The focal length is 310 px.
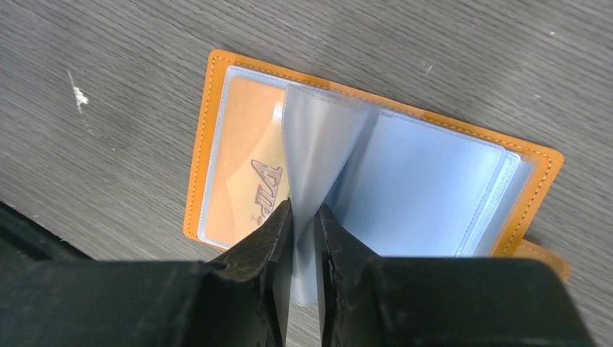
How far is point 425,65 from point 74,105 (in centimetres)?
19.1

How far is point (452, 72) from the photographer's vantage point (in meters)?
0.13

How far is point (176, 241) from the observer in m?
0.19

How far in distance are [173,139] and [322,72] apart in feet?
0.29

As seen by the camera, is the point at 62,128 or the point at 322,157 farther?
the point at 62,128

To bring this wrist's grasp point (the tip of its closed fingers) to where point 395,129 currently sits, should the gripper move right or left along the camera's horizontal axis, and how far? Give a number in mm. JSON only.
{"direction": "right", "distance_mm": 41}

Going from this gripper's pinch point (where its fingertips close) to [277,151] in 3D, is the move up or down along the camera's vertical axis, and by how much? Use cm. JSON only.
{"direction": "up", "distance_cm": 2.8}

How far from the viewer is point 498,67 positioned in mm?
126

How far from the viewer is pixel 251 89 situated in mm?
147

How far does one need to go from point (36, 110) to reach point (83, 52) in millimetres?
53

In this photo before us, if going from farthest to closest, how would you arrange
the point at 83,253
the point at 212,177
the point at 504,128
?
the point at 83,253
the point at 212,177
the point at 504,128

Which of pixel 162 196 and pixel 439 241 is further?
pixel 162 196

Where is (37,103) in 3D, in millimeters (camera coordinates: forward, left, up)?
(184, 161, 43)

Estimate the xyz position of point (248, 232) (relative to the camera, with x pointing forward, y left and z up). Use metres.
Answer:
(0.166, 0.032, -0.031)

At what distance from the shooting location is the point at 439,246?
14.2 centimetres

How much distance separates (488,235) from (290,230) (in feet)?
0.29

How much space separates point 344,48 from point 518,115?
0.08 m

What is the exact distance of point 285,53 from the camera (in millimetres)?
144

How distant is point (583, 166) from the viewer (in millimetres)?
127

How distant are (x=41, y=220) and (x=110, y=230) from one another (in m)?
0.06

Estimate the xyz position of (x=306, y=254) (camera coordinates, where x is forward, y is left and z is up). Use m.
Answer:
(0.138, 0.001, -0.035)

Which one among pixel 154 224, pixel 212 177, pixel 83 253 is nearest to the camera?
pixel 212 177

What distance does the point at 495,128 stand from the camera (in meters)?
0.13

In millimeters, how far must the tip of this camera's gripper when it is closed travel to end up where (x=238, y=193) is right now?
36

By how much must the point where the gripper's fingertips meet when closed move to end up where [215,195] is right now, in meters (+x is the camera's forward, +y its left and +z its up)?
(0.018, 0.047, 0.006)

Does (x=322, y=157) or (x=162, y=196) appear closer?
(x=322, y=157)

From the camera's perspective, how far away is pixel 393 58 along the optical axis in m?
0.13
